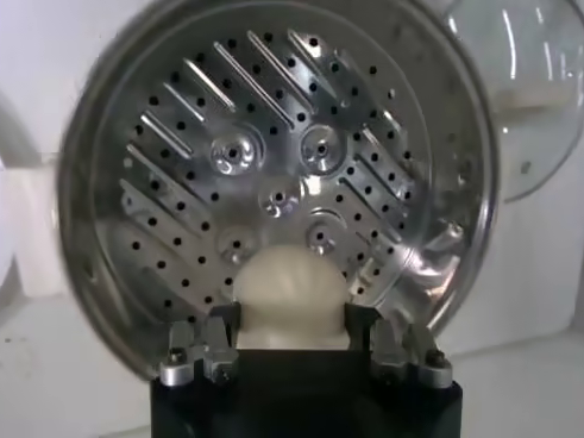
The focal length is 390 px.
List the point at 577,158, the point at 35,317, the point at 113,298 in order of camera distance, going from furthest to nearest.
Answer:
the point at 577,158 > the point at 35,317 > the point at 113,298

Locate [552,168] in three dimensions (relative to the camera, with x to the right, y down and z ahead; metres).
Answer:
(0.375, -0.073, 0.576)

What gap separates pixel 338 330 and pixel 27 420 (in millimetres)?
435

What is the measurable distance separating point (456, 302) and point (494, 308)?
382mm

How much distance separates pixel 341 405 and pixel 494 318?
0.58 meters

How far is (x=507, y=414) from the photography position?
1.644ft

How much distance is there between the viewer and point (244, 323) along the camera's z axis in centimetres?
21.8

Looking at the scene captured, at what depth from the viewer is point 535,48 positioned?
1.697 feet

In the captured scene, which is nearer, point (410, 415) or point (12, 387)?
point (410, 415)

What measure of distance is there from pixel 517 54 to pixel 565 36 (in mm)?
75

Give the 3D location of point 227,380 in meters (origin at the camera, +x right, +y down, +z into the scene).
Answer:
(-0.024, 0.060, 0.143)

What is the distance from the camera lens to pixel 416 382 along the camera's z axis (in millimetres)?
149

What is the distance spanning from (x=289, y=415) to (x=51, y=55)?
1.295ft

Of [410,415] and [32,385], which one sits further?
[32,385]

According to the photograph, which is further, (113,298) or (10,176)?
(113,298)

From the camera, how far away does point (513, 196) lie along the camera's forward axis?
1.858ft

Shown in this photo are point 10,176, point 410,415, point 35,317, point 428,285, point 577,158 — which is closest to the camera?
point 410,415

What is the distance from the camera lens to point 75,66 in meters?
0.37

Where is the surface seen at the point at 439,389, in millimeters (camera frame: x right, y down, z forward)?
(54, 63, 146)

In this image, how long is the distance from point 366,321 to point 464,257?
0.13 meters

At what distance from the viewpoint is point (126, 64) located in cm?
23.2

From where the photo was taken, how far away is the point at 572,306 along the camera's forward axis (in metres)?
0.67

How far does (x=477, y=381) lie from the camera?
22.09 inches
